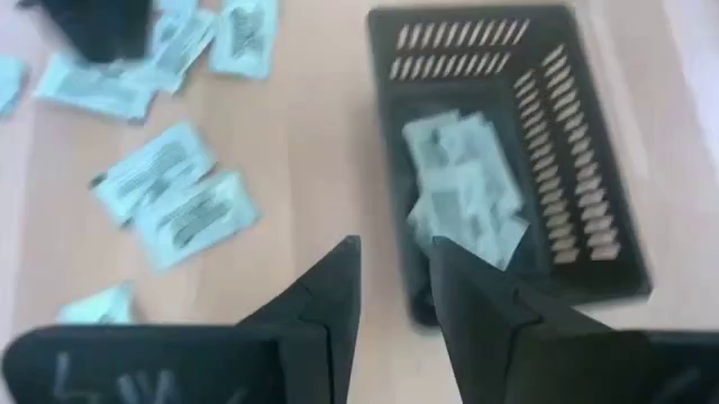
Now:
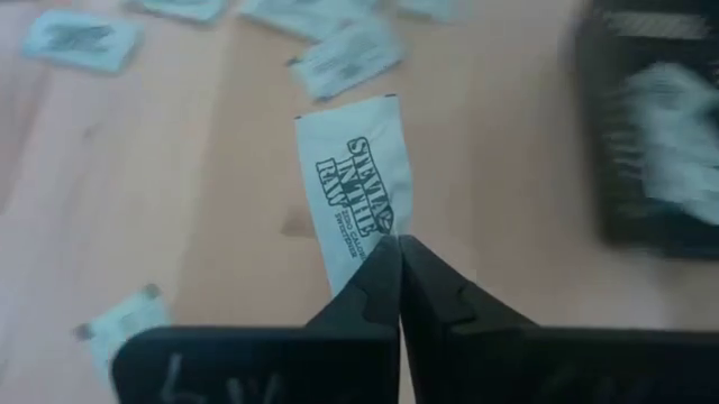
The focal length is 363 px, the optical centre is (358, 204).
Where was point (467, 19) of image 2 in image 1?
[284, 74]
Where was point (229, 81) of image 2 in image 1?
[36, 177]
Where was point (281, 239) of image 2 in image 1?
hidden
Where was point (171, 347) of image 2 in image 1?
on the gripper
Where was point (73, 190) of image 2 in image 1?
out of view
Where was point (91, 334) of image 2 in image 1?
out of view
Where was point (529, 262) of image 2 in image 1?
hidden
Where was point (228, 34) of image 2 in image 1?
[29, 123]
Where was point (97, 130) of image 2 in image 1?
out of view
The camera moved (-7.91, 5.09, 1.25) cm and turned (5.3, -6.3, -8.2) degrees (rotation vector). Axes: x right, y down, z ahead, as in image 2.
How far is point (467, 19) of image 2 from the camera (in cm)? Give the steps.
Match in image 1: (284, 74)
Lens distortion: small
With the camera's turn undone = (284, 74) rotated by (-5.3, 6.3, 8.2) degrees = (342, 106)
Shift in x = 342 − 467 = -125 px
Pixels from centre = 342 − 358 = -16 px
Depth = (focal length × move right − pixels from centre × move ahead) ÷ shift = (363 × (-7.91) − (-16) × 1.25) ÷ (-125) = (-2871.33 − (-20)) ÷ (-125) = -2851.33 ÷ (-125) = 22.8 cm
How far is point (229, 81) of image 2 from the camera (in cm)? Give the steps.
Match in image 1: (36, 177)
Lens distortion: small
With the camera's turn undone = (36, 177) rotated by (-5.3, 6.3, 8.2) degrees = (107, 173)
Shift in x = 107 − 229 = -122 px
Pixels from centre = 107 − 358 = -251 px
Depth = (focal length × move right − pixels from centre × move ahead) ÷ shift = (363 × (-7.91) − (-251) × 1.25) ÷ (-122) = (-2871.33 − (-313.75)) ÷ (-122) = -2557.58 ÷ (-122) = 21.0 cm
